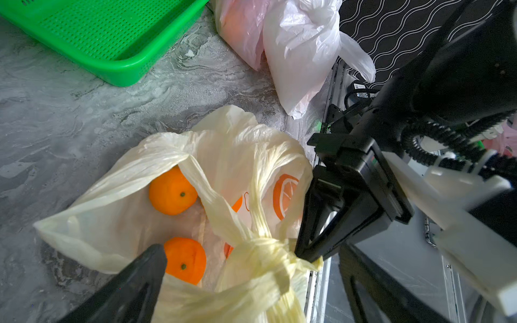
Operator: Which way is the white plastic bag at (304, 38) from the fingertips, left or right, and how far? Answer in mm. Tell me briefly.
Robot: It's 101 millimeters right.
Operator: How far forward of the tool tip is the white plastic bag at (304, 38), along the tool axis? Answer in mm. Tell me briefly.
Robot: Roughly 360 millimeters ahead of the tips.
Operator: Advance the TCP 350 millimeters along its approach direction: would it remain short of the orange at (173, 195)?
Robot: no
Operator: In the tool frame, where vertically is the white plastic bag at (304, 38) compared with the gripper's line of pointing? Answer in mm. Tell me briefly.
Robot: Go 116 millimeters up.
